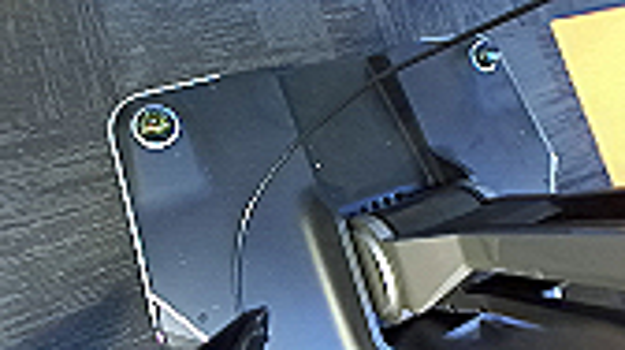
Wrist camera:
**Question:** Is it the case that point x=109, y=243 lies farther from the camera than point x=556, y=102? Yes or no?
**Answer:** No.

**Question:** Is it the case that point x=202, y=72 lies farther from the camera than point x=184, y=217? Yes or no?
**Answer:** Yes.

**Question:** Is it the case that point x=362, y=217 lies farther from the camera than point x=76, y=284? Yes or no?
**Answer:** No.

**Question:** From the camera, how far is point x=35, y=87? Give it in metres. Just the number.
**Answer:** 0.613

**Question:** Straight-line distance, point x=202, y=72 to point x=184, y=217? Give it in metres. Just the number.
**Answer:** 0.431

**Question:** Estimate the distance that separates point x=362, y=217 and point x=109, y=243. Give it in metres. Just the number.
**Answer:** 0.490

